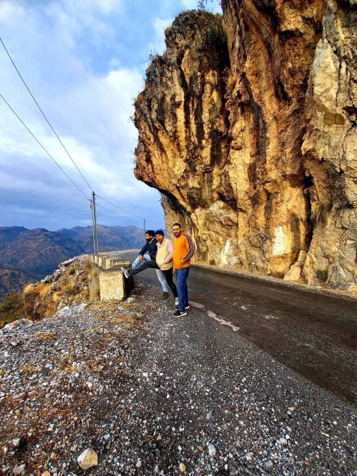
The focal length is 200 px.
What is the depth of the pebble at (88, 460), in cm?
182.5
